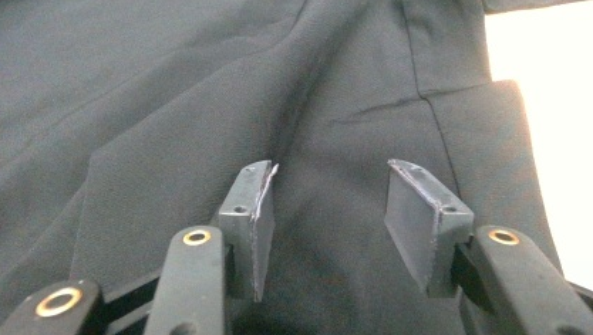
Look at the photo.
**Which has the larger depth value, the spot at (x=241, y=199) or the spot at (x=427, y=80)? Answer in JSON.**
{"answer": "spot at (x=427, y=80)"}

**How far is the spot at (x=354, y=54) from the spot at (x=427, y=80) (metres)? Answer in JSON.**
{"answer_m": 0.043}

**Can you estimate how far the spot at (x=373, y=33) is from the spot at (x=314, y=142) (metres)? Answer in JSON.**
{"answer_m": 0.085}

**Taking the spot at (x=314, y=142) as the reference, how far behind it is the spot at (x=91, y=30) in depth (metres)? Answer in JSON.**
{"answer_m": 0.043}

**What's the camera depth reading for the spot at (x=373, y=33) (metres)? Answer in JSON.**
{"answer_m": 0.185}

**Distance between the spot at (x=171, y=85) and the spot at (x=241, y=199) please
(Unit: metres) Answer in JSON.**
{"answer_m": 0.116}

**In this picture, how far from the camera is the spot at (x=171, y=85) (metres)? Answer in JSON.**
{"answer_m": 0.167}

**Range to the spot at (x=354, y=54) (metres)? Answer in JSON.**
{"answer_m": 0.178}

